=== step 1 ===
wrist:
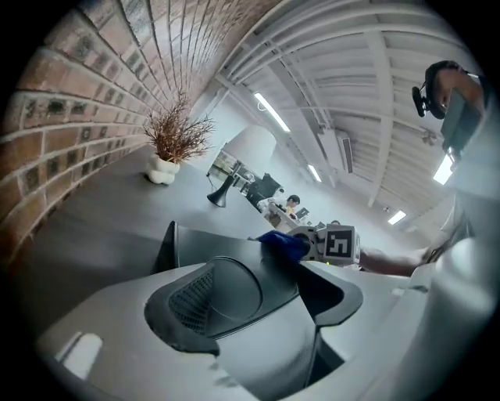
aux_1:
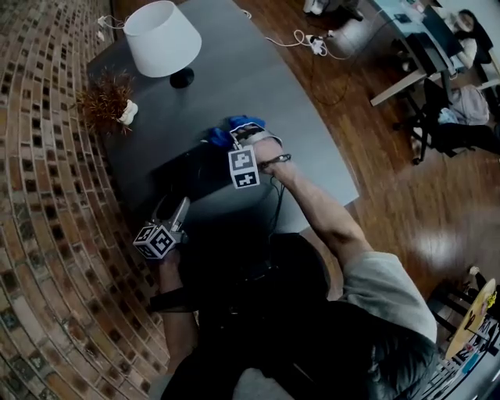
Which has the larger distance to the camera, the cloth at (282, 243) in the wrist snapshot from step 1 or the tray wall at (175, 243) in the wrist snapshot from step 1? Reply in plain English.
The cloth is further away.
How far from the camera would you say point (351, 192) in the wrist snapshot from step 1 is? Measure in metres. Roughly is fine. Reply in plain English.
Estimated at 3.5 meters.
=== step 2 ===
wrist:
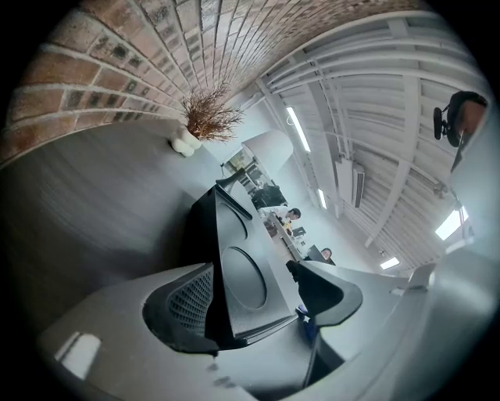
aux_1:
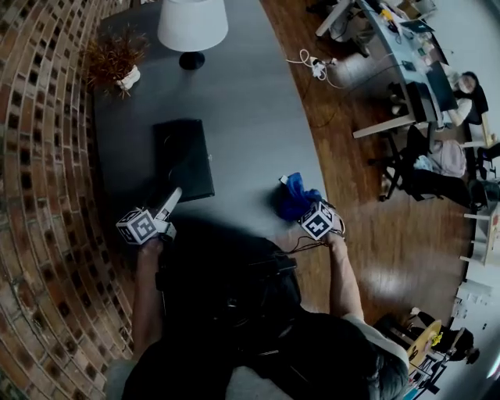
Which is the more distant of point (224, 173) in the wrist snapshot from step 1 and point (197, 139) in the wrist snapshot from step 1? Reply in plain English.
Point (224, 173) in the wrist snapshot from step 1 is the more distant one.
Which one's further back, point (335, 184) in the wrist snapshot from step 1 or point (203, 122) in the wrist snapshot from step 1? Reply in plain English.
Point (335, 184) in the wrist snapshot from step 1 lies farther out.
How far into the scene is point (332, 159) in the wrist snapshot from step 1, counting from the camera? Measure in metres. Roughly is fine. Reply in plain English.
Its depth is about 2.7 meters.
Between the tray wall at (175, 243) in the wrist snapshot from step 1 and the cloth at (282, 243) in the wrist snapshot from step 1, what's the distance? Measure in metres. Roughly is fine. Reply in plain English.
Around 0.2 meters, point to point.
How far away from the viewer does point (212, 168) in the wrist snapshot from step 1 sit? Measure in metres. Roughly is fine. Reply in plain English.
Somewhere near 3.6 meters.
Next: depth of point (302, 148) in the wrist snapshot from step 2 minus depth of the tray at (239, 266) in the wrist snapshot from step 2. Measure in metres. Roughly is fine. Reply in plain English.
Estimated 3.1 meters.
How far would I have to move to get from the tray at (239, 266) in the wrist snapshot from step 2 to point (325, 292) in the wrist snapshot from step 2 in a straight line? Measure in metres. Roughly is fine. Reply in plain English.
approx 0.1 meters
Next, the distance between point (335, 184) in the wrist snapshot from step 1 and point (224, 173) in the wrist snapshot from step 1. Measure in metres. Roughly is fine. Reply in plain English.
Approximately 4.1 meters.
